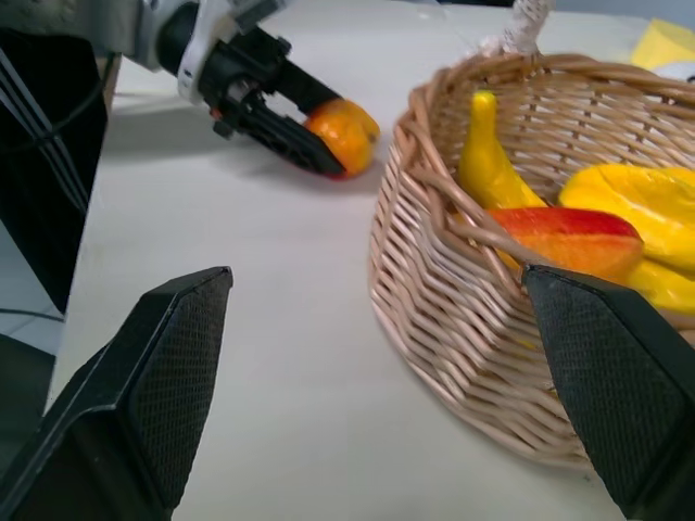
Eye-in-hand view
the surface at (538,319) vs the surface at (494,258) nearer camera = surface at (538,319)
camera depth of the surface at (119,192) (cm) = 27.3
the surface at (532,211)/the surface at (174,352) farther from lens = surface at (532,211)
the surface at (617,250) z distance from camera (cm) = 19.0
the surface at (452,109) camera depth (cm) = 23.8
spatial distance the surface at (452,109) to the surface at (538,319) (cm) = 17.1
